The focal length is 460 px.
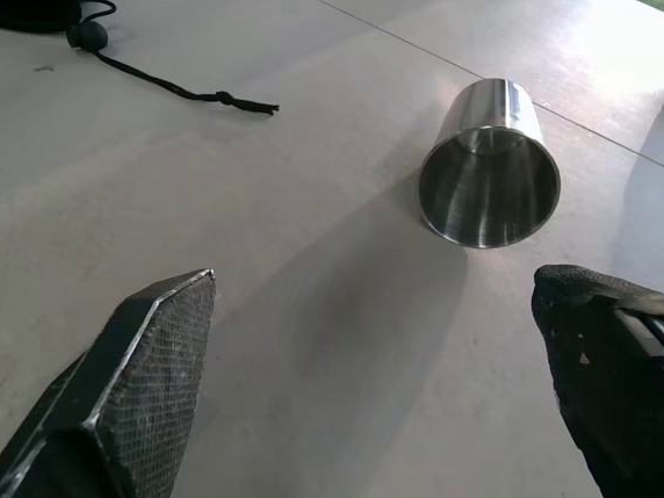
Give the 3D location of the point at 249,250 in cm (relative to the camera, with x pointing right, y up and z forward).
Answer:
(-3.1, 0.0, 17.4)

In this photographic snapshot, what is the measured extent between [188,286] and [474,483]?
101 mm

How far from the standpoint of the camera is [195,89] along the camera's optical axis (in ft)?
0.774

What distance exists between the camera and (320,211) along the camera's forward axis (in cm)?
19.5

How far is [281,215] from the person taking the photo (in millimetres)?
190

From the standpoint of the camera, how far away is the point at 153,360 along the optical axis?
0.067 metres

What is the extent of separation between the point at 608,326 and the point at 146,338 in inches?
2.73

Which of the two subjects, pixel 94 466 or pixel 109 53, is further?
pixel 109 53

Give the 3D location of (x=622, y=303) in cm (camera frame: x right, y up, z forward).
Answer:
(4.6, -0.9, 7.2)

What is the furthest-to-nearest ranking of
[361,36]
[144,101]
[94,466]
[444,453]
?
[361,36] > [144,101] > [444,453] > [94,466]

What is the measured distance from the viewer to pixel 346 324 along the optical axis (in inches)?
6.27

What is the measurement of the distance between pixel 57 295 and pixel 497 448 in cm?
14.7

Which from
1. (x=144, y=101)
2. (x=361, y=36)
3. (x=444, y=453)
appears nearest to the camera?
(x=444, y=453)

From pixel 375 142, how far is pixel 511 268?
9.4 centimetres

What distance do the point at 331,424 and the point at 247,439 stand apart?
2.5cm

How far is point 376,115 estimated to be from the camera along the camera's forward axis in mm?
254

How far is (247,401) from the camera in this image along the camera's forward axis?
0.134 m

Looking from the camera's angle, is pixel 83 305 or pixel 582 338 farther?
pixel 83 305

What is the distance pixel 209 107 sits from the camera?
22.9 centimetres

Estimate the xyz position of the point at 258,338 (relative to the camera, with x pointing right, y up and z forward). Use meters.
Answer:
(-0.024, -0.029, 0.149)

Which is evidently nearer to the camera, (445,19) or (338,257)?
(338,257)

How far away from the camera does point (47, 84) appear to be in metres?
0.216

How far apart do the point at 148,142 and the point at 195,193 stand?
3.8 centimetres
